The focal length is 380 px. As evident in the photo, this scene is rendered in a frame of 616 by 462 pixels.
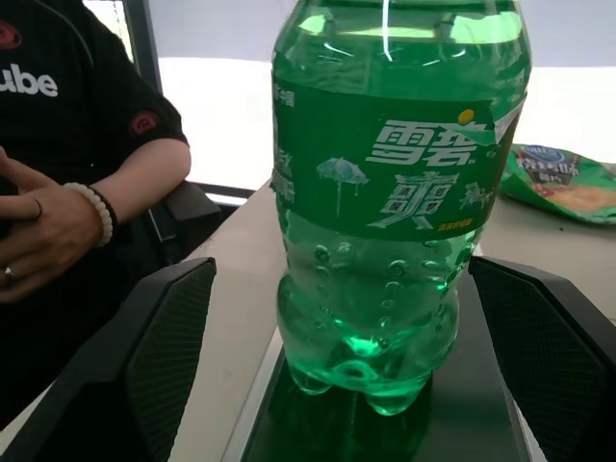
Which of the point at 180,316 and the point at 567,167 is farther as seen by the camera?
the point at 567,167

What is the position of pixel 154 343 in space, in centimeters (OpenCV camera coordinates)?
(-2.7, 1.9, 6.6)

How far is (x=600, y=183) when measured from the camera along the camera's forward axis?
0.412 meters

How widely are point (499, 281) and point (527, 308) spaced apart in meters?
0.012

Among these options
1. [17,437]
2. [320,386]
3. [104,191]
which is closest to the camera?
[17,437]

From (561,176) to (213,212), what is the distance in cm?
44.4

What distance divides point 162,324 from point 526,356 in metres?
0.072

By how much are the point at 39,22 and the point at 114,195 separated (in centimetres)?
25.1

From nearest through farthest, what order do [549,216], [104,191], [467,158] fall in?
[467,158] < [549,216] < [104,191]

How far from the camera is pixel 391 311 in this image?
107 mm

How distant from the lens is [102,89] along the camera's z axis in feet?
1.846

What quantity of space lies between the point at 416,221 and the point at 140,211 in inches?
19.92

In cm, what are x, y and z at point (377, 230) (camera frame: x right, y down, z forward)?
(1.7, -0.1, 9.0)

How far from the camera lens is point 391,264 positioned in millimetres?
96

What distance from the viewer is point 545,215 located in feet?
1.275

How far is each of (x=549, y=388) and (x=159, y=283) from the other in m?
0.078

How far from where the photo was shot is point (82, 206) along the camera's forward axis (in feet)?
1.358

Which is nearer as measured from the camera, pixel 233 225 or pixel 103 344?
pixel 103 344

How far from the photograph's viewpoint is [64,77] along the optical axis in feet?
1.678

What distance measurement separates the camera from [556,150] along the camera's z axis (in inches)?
18.60

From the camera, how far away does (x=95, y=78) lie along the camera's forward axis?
0.553m

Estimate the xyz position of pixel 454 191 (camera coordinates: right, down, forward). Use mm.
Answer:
(31, -9, 80)

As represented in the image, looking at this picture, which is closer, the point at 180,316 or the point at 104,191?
the point at 180,316
